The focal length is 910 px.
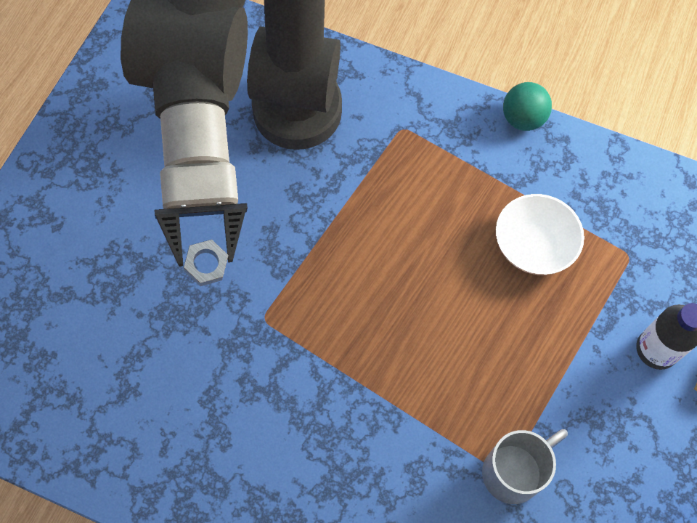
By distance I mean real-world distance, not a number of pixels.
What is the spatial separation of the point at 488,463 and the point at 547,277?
0.908 feet

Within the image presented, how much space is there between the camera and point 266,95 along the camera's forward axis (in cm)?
117.1

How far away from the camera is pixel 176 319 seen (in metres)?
1.163

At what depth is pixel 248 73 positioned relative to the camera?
45.36 inches

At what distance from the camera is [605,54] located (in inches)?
83.87

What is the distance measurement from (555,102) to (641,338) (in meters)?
1.049

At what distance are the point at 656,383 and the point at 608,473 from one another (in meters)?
0.133

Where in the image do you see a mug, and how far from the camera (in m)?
(520, 465), 1.092 m

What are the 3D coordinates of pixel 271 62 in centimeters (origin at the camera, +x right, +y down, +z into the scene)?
(-9.7, -25.1, 114.4)

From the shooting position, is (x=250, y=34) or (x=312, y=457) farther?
(x=250, y=34)

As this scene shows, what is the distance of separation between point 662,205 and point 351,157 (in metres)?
0.430

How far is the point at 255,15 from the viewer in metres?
1.350

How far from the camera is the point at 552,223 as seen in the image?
3.976 feet

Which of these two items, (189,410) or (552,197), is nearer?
(189,410)

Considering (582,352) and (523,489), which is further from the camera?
(582,352)

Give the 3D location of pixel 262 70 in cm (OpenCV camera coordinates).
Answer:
(-10.9, -24.1, 114.8)

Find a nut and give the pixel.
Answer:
(205,248)

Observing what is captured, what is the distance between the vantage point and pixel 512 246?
1.204m

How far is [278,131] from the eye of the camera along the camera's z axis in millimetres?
1232
